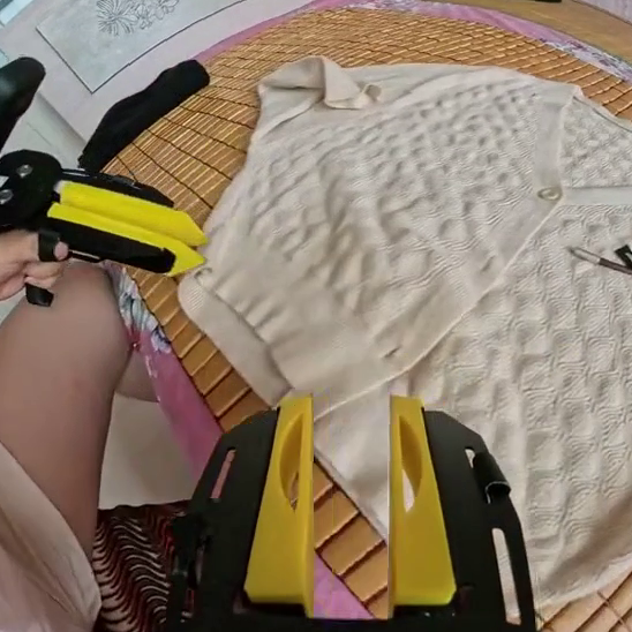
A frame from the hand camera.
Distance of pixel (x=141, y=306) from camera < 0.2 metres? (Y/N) N
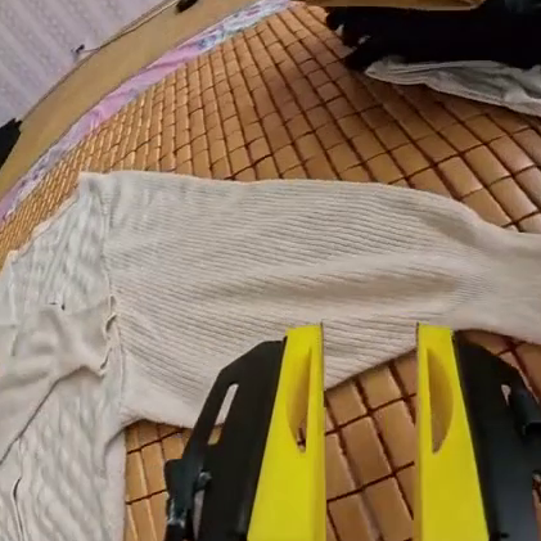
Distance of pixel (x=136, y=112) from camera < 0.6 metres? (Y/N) N
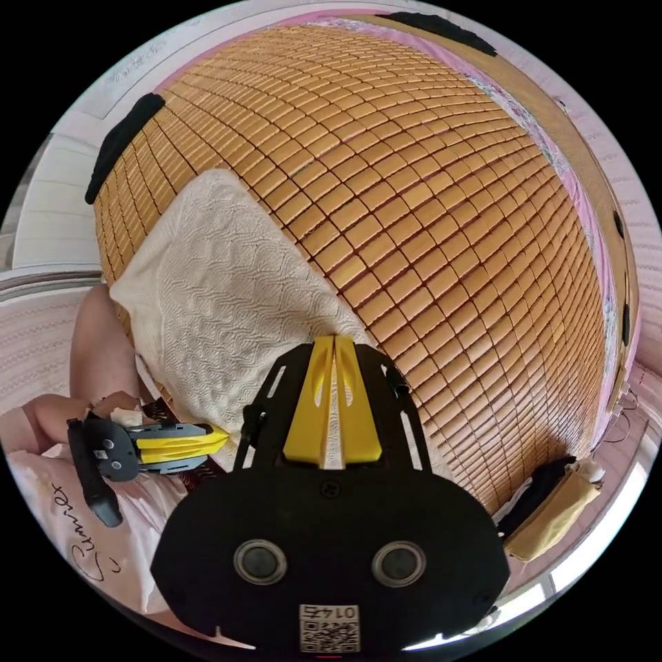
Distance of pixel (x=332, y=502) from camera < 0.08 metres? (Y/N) Y
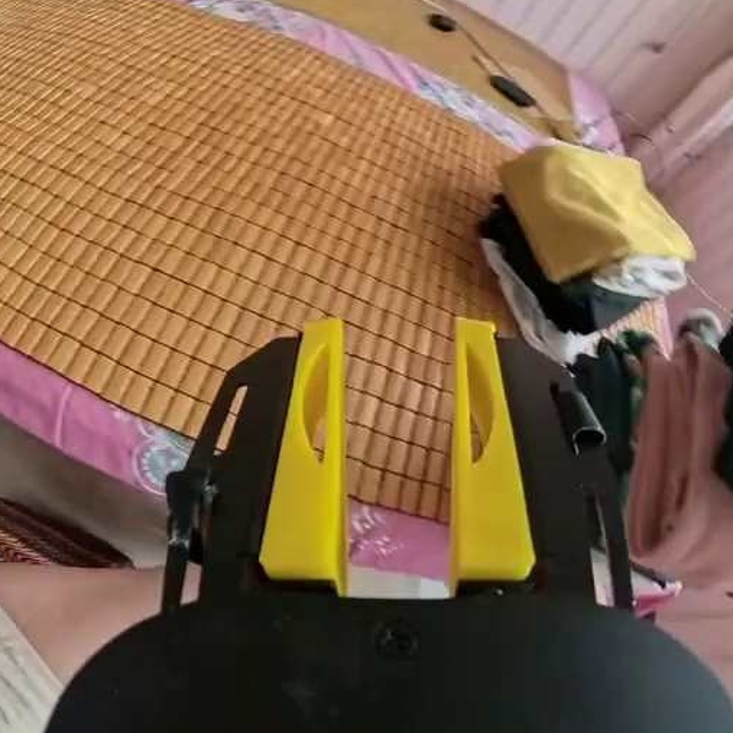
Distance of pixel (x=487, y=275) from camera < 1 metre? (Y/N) Y
